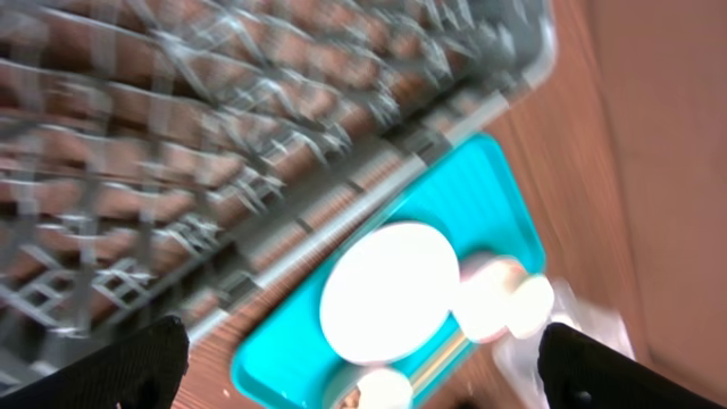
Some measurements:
Q1. the depth at the point at x=181, y=343? Measure in m.
A1. ~0.093 metres.

Q2. The point at x=295, y=135 and the point at x=641, y=264: distance? Measure in m.
A2. ~0.766 metres.

Q3. In terms of distance from the camera, does the point at x=641, y=264 exceed the point at x=267, y=373? Write 1 for yes and 0 for no.
A3. 1

Q4. Looking at this photo, what's the depth of the point at x=374, y=225? Measure in m.
A4. ~0.413 metres.

Q5. which is deeper the point at x=159, y=315 or the point at x=549, y=206
A5. The point at x=549, y=206.

Q6. Is the point at x=295, y=135 less than 0.2 metres away from where the picture was taken? Write 1 for yes and 0 for no.
A6. 0

Q7. Please estimate how far the point at x=374, y=225 lies from the point at x=549, y=206. Measure in m.
A7. ~0.315 metres.

